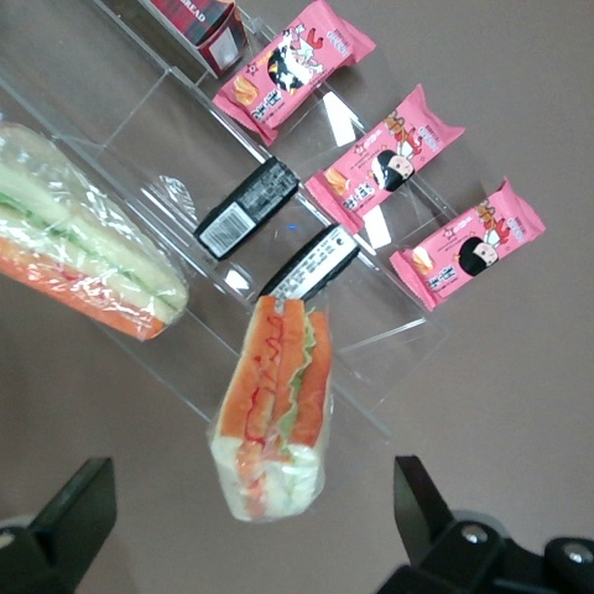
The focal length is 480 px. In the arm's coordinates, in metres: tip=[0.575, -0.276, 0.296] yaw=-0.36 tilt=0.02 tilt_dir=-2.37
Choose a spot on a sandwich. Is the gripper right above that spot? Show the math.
Sandwich: pixel (272, 408)
Where the gripper would land: (270, 386)
Offset right in the picture ≈ 0.002 m
Offset up in the picture ≈ -0.007 m
Picture right, in the arm's axes = (cos(yaw), sin(yaw)) = (cos(-0.36), sin(-0.36)) = (0.936, -0.352)
Picture up, in the arm's axes = (-sin(yaw), cos(yaw)) = (0.352, 0.936)
Move = offset right * picture right + offset up * picture up = 0.002 * (0.936, -0.352) + (-0.007) * (0.352, 0.936) = (-0.001, -0.007) m
New position = tip + move = (0.575, -0.276) + (-0.001, -0.007) = (0.574, -0.283) m
Distance to move = sqrt((-0.001)^2 + (-0.007)^2) = 0.007 m
Lined up (within 0.02 m)? 0.007 < 0.02, so yes
